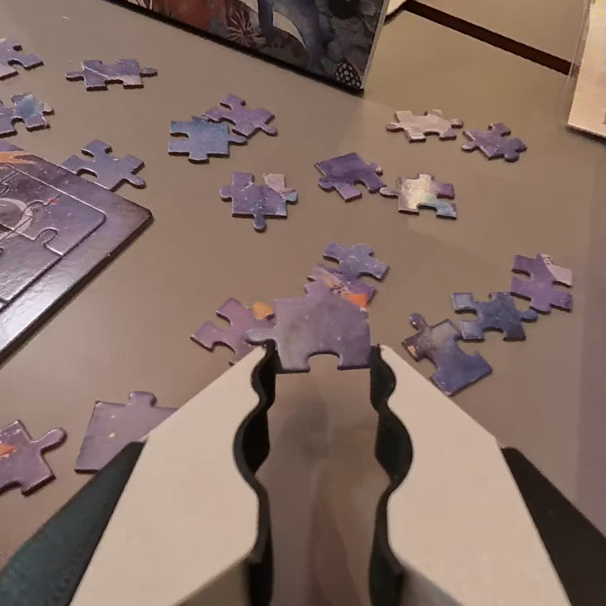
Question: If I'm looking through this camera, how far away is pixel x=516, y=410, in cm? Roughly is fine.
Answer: Approximately 19cm

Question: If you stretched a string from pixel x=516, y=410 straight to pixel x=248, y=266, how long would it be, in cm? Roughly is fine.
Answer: Approximately 14cm

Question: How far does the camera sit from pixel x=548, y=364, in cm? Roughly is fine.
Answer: Approximately 20cm

